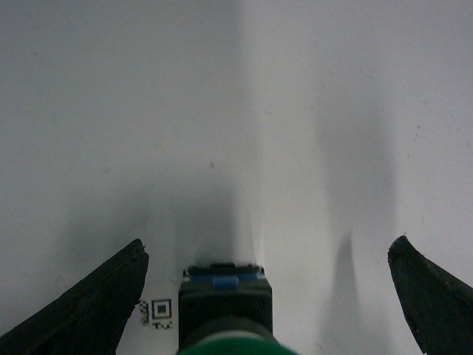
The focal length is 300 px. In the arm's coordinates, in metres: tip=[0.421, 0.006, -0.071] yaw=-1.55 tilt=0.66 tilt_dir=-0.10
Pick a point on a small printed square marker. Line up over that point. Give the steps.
Small printed square marker: at (160, 311)
Going straight down, the gripper lands at: (258, 244)
Error right in the image: about -0.039 m
Error up in the image: about -0.026 m
Image right, in the arm's axes = (cos(yaw), sin(yaw)) = (cos(-1.55), sin(-1.55)) = (0.021, -1.000)
Image up, in the arm's axes = (-sin(yaw), cos(yaw)) = (1.000, 0.021)
Move = error right * image right + error up * image up = -0.039 * (0.021, -1.000) + (-0.026) * (1.000, 0.021) = (-0.027, 0.038) m
New position = tip + move = (0.421, 0.006) + (-0.027, 0.038) = (0.394, 0.044) m
Length of the move = sqrt((-0.027)^2 + 0.038^2) = 0.047 m
Already lined up (within 0.02 m)? 0.047 >= 0.02, so no
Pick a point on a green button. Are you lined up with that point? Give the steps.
Green button: at (225, 311)
Going straight down, the gripper lands at: (258, 244)
Error right in the image: about -0.013 m
Error up in the image: about -0.019 m
Image right, in the arm's axes = (cos(yaw), sin(yaw)) = (cos(-1.55), sin(-1.55)) = (0.021, -1.000)
Image up, in the arm's axes = (-sin(yaw), cos(yaw)) = (1.000, 0.021)
Move = error right * image right + error up * image up = -0.013 * (0.021, -1.000) + (-0.019) * (1.000, 0.021) = (-0.019, 0.013) m
New position = tip + move = (0.421, 0.006) + (-0.019, 0.013) = (0.402, 0.019) m
Length of the move = sqrt((-0.019)^2 + 0.013^2) = 0.023 m
Lined up (within 0.02 m)? 0.023 >= 0.02, so no
